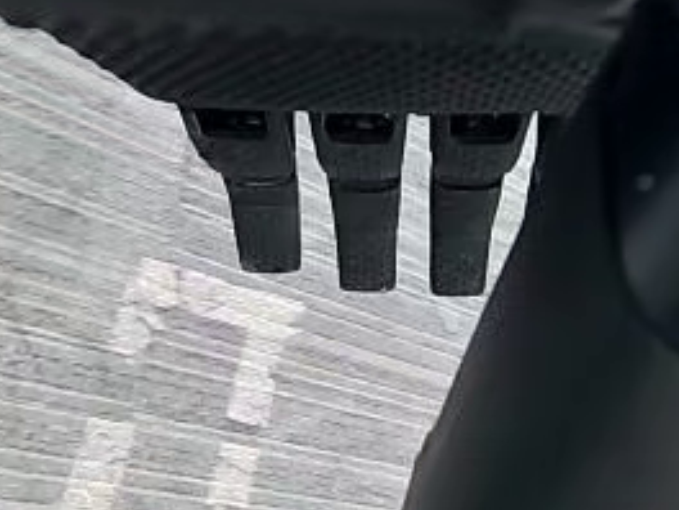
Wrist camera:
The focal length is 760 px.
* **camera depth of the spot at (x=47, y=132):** 25 inches
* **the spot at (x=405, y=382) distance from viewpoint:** 31 inches
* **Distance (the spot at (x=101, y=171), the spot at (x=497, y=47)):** 24 inches
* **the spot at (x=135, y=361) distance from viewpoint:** 26 inches
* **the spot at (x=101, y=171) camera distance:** 26 inches
